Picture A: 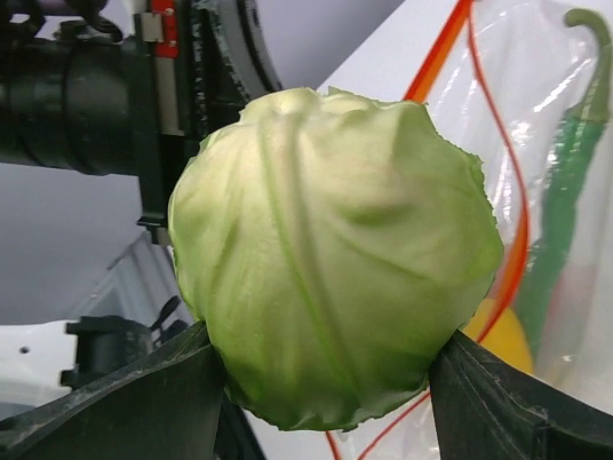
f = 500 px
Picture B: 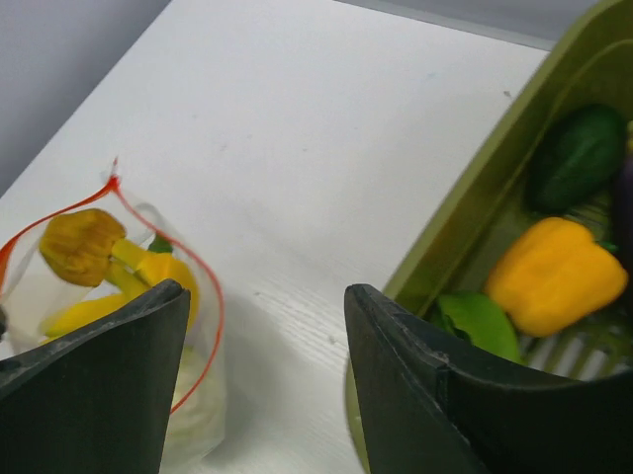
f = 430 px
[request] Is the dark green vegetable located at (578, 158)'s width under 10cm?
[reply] yes
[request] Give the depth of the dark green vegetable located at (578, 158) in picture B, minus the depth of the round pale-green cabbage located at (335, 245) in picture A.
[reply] 22.3cm
